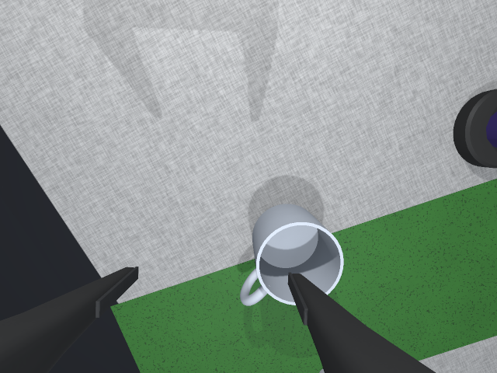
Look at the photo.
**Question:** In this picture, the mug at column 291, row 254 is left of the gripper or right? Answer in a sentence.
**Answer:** To reach the mug at column 291, row 254, the hand has to go right.

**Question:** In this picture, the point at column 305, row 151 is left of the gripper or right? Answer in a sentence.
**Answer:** To reach the point at column 305, row 151, the hand has to go right.

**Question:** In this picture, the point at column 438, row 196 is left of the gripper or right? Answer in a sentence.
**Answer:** To reach the point at column 438, row 196, the hand has to go right.

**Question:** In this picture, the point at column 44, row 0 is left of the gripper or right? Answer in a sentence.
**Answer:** To reach the point at column 44, row 0, the hand has to go left.

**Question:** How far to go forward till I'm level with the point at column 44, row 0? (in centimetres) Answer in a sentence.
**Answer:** For the fingertips to be even with the point at column 44, row 0, the arm must advance 16.1 cm.

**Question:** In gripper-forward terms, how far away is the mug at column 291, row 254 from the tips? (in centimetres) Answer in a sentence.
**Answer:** Along the gripper's pointing direction, the mug at column 291, row 254 lies ahead of the fingertips by 19.0 cm.

